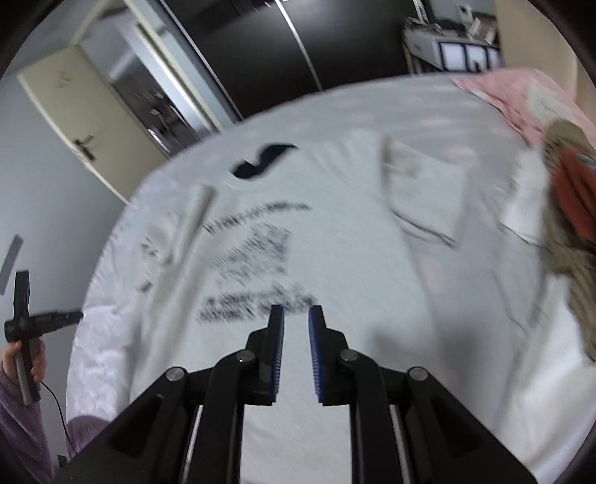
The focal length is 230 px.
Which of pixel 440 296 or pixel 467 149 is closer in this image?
pixel 440 296

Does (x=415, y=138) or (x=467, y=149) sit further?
(x=415, y=138)

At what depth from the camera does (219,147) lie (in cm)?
75.0

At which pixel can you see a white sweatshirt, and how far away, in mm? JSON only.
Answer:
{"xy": [335, 261], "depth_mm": 319}

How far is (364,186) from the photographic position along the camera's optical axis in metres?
0.361

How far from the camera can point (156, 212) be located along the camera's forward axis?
68.7 centimetres

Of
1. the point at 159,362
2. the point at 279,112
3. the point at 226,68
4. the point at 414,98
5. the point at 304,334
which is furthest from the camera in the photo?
the point at 226,68

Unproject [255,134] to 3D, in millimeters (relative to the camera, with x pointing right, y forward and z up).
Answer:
(-136, 681, 378)

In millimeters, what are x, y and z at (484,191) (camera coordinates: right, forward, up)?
(308, 270, 93)

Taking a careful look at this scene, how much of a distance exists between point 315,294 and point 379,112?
49.7cm

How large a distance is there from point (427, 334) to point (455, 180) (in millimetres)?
259

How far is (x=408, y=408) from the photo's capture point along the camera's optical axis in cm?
5.6

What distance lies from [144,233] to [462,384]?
0.867 meters

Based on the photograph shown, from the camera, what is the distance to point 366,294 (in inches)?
10.92

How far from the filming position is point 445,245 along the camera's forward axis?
26.5 cm

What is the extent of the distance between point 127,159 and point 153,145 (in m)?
0.386

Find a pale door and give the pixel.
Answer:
(78,122)

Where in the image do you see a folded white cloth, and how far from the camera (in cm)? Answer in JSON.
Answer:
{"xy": [424, 193], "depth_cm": 29.8}

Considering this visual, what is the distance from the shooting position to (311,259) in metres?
0.336

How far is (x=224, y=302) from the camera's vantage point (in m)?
0.357

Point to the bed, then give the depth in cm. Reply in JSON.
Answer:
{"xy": [465, 122], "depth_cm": 36.0}
